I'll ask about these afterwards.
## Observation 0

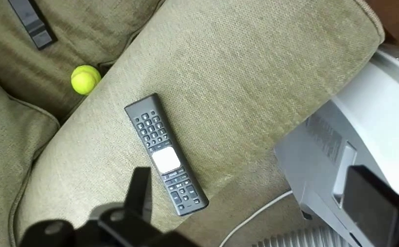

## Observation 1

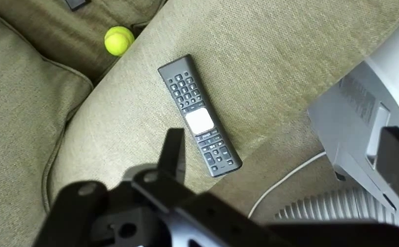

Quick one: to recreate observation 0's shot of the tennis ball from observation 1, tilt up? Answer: yes
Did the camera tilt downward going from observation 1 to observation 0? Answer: no
